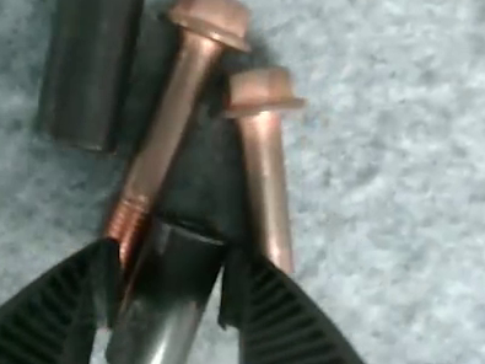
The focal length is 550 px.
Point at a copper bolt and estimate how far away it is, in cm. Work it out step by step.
Location: (262, 96)
Edge pixels: (256, 232), (268, 68)
Apparent span = sqrt((268 - 256)**2 + (232 - 68)**2) = 164 px
Actual span ~ 3.5 cm
Depth = focal length * actual span / apparent span = 550 * 3.5 / 164 = 11.7 cm
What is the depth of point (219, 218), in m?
0.125
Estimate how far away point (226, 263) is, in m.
0.116
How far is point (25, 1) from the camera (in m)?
0.121
